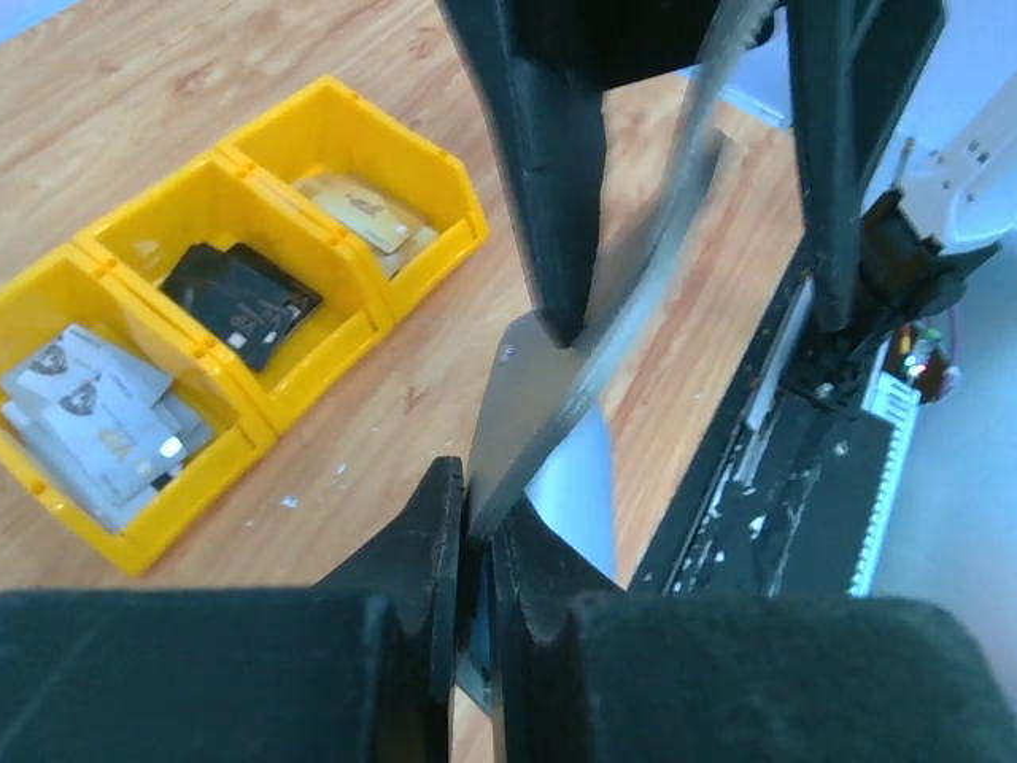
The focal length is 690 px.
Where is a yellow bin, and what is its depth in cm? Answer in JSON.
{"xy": [65, 290], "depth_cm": 44.9}
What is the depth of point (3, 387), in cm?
44.6
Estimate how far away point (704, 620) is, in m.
0.034
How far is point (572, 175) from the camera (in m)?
0.129
